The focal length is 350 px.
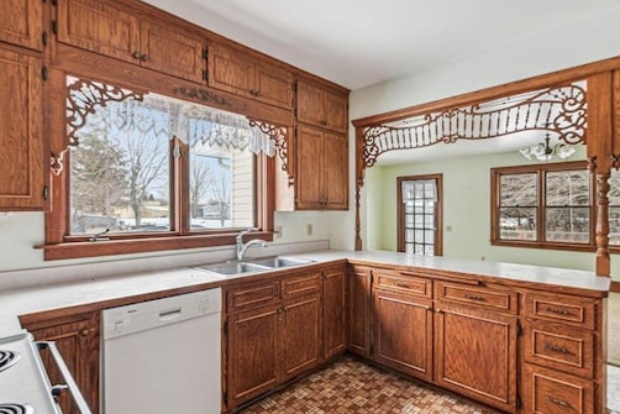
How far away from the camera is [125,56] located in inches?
84.7

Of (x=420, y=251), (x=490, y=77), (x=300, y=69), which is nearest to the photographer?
(x=490, y=77)

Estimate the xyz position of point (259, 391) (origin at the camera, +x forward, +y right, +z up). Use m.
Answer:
(2.32, -0.34, -1.25)

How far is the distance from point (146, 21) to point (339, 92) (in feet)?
5.92

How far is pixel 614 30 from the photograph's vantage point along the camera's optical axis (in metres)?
2.10

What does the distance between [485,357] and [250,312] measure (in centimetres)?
159

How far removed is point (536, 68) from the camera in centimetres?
241

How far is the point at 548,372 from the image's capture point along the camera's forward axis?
194 cm

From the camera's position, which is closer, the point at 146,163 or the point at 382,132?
the point at 146,163

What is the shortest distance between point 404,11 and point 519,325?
207 centimetres

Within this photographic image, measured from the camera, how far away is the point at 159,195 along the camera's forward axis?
2.68 meters

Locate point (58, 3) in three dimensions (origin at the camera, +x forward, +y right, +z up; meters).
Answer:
(1.94, -1.29, 1.04)

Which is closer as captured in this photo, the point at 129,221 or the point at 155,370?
the point at 155,370

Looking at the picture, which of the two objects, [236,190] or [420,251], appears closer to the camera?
[236,190]

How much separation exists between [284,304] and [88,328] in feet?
3.99

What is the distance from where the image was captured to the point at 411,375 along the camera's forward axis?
8.46ft

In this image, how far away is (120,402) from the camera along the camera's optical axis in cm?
173

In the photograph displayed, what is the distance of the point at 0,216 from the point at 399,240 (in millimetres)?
6749

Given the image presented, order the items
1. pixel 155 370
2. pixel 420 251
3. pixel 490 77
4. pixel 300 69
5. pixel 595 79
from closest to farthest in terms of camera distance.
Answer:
pixel 155 370, pixel 595 79, pixel 490 77, pixel 300 69, pixel 420 251

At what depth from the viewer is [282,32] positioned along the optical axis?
8.25 ft

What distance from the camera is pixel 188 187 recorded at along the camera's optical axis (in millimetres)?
2783

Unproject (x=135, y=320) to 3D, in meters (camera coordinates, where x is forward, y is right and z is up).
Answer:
(1.78, -0.88, -0.58)

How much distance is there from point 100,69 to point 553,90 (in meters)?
2.91
